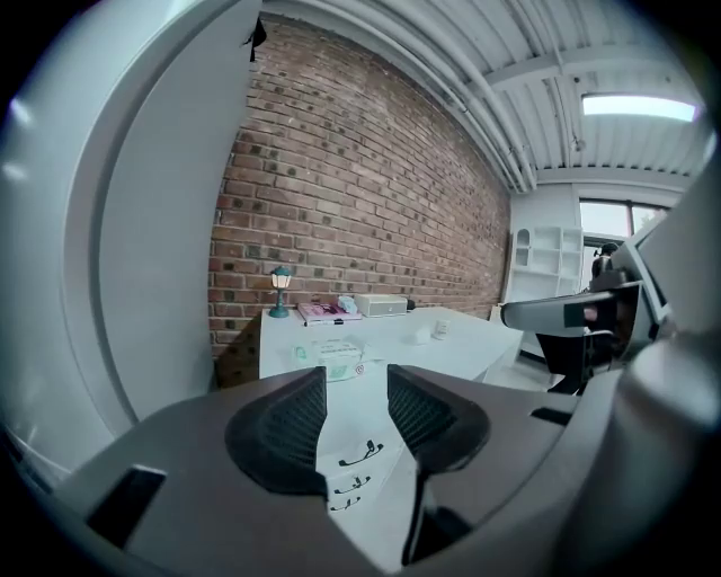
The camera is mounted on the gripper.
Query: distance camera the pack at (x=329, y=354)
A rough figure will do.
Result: 33 cm
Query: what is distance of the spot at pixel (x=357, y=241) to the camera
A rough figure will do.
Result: 82 cm
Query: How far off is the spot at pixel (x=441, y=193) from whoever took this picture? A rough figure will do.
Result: 110 cm
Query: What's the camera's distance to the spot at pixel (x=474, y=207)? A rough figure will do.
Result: 142 cm
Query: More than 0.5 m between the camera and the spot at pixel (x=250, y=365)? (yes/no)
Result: Yes
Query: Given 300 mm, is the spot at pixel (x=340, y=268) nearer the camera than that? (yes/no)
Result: No
